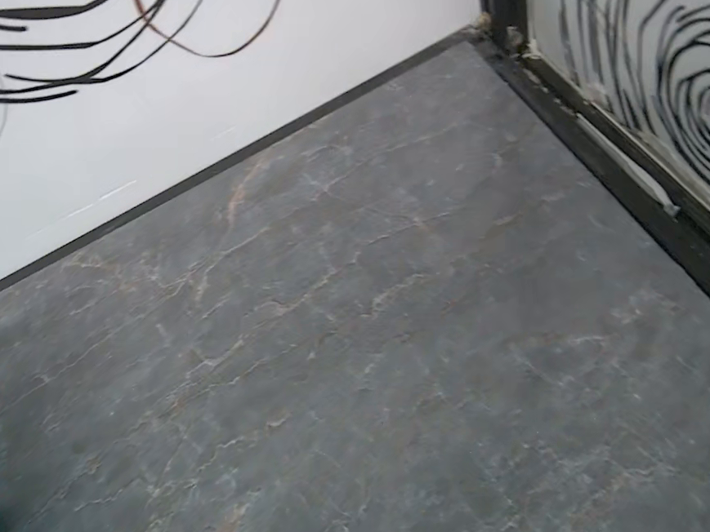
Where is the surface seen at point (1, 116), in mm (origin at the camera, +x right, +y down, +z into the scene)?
(-304, -120, 432)

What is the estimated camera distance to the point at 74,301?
1.457 feet

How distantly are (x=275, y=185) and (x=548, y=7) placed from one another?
0.844 ft

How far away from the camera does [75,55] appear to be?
0.42 m

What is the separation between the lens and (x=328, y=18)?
47.3cm

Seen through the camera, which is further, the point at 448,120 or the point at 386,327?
the point at 448,120

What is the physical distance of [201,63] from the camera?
0.46 meters

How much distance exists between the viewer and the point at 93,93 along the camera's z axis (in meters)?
0.45

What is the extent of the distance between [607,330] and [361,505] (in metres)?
0.16

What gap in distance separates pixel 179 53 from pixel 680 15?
35.6 cm

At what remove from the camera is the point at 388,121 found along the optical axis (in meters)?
0.45

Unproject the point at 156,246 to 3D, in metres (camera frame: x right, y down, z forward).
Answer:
(-0.171, -0.017, 0.450)

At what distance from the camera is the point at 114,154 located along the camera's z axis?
0.49m

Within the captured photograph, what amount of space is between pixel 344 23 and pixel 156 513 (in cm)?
39.0

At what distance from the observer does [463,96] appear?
0.43 m

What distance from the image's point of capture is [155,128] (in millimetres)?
486

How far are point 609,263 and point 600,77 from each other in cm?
17.3

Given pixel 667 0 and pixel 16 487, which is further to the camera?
pixel 16 487

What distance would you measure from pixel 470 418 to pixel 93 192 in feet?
1.31

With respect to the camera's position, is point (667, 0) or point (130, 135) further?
point (130, 135)

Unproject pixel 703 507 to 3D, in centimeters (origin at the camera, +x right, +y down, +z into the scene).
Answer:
(14.8, 9.6, 25.9)

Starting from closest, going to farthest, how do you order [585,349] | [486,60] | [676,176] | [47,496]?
[585,349] < [47,496] < [676,176] < [486,60]

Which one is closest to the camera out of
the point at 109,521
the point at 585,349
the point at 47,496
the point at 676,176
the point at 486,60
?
the point at 585,349
